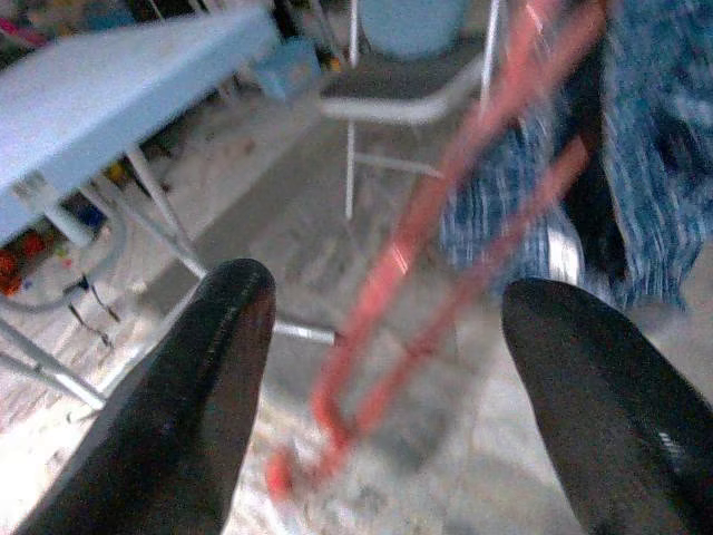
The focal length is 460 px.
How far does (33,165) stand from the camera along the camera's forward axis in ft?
1.465

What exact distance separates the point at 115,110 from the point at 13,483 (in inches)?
45.69

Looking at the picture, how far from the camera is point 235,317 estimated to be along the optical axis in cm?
7.8

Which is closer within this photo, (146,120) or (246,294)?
(246,294)

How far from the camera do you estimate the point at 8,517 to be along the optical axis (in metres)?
1.082

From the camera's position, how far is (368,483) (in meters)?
0.860

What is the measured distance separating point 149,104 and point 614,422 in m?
0.574

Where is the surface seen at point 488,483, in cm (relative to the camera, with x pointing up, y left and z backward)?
(-39.0, -23.3, -80.4)

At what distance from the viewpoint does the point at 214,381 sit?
0.066 metres

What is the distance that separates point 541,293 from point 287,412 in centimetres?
100.5

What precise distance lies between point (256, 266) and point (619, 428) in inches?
2.82

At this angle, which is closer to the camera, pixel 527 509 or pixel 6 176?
pixel 6 176

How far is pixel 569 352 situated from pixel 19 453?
1569mm

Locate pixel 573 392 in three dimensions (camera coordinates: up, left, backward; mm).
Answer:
(-21, -36, -74)

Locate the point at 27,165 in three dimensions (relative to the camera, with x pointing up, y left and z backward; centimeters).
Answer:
(10.2, 33.6, -45.1)

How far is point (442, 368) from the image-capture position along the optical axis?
3.188ft

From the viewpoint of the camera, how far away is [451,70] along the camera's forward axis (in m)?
1.010

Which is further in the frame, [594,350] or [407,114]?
[407,114]

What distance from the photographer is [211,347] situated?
69 millimetres

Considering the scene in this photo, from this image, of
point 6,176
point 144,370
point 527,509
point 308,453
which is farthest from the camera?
point 308,453

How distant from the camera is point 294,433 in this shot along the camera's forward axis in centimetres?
98.0

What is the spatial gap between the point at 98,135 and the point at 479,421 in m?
0.790

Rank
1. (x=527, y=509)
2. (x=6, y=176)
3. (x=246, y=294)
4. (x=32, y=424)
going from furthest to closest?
(x=32, y=424) > (x=527, y=509) > (x=6, y=176) > (x=246, y=294)
